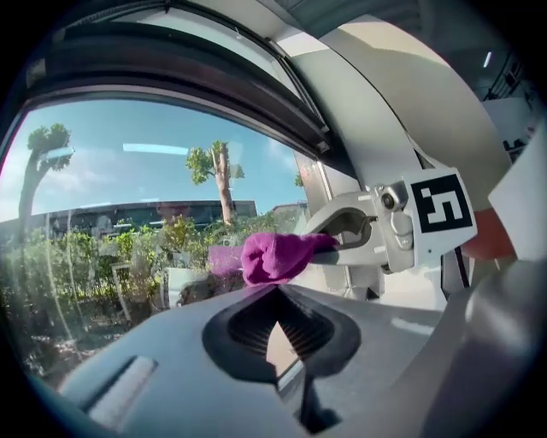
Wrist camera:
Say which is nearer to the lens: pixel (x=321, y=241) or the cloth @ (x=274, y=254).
cloth @ (x=274, y=254)
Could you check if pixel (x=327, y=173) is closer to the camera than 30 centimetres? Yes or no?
no
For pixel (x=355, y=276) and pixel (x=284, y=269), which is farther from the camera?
pixel (x=355, y=276)
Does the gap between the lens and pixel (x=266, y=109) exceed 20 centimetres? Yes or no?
yes
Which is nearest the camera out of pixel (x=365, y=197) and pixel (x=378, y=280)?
pixel (x=365, y=197)
